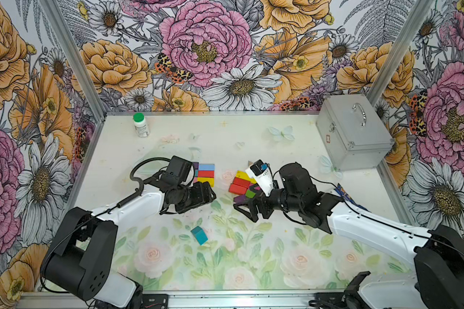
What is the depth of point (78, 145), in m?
1.094
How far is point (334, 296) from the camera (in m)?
0.772
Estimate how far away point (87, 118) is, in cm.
118.0
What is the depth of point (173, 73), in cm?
111.5
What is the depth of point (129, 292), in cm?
63.4
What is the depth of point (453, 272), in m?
0.458
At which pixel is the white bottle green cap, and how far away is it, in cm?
(142, 129), 110.8 cm
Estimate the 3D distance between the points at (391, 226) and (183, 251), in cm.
58.8
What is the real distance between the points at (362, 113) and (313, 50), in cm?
29.2
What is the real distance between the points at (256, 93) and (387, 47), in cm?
52.1
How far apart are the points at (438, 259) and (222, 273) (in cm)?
55.7
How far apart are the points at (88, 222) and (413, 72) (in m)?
1.093
